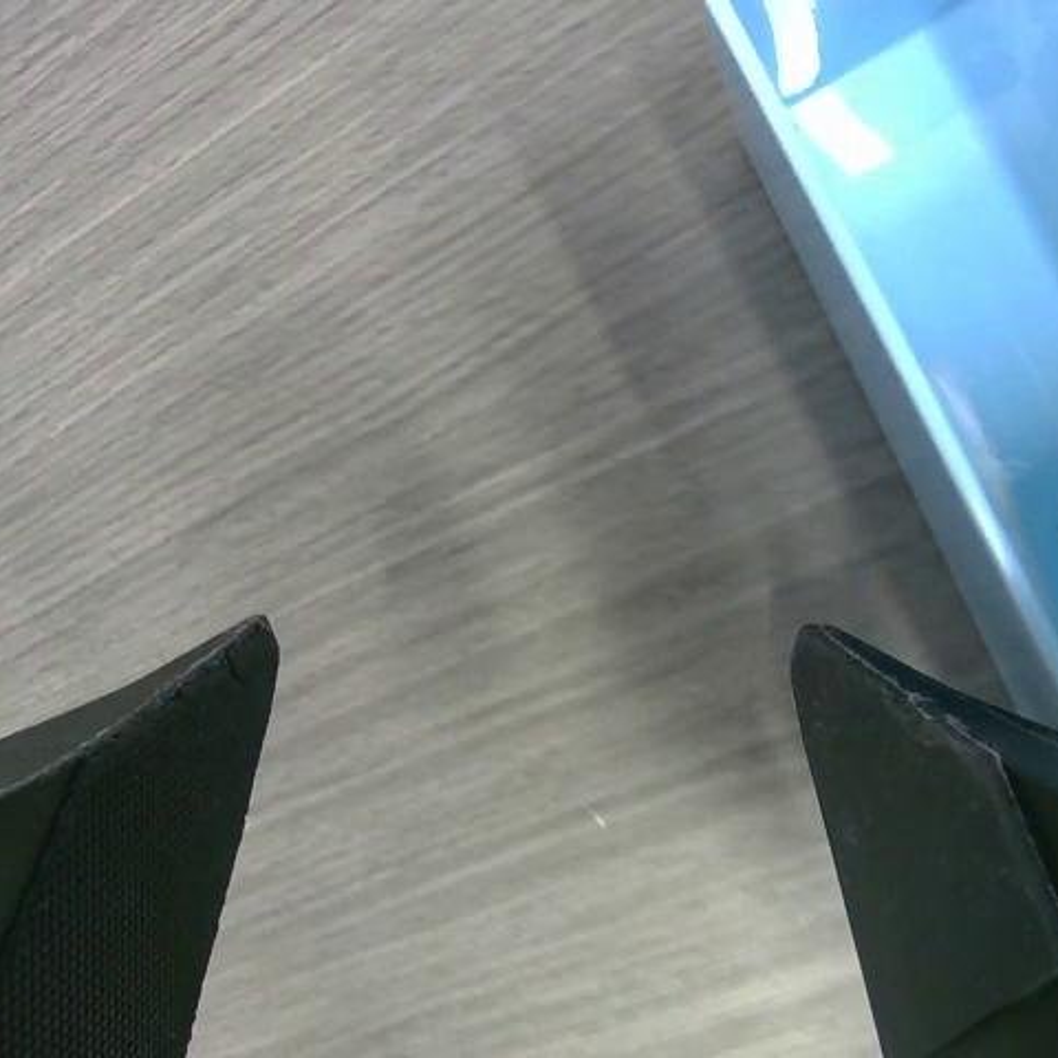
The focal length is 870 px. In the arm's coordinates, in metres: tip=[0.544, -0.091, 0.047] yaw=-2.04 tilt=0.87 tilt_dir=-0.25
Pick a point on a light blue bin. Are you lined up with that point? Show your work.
Light blue bin: pixel (1015, 186)
Spot straight below the gripper: (579, 619)
Gap right in the picture ≈ 0.079 m
Gap up in the picture ≈ 0.079 m
Picture right, in the arm's axes = (cos(yaw), sin(yaw)) = (cos(-2.04), sin(-2.04)) = (-0.452, -0.892)
Picture up, in the arm's axes = (-sin(yaw), cos(yaw)) = (0.892, -0.452)
Move = gap right × picture right + gap up × picture up = 0.079 × (-0.452, -0.892) + 0.079 × (0.892, -0.452) = (0.035, -0.106) m
Goal = tip + move = (0.544, -0.091) + (0.035, -0.106) = (0.579, -0.197) m
Length of the move = √(0.035² + (-0.106)²) = 0.112 m
Lined up (within 0.02 m)? 0.112 ≥ 0.02, so no
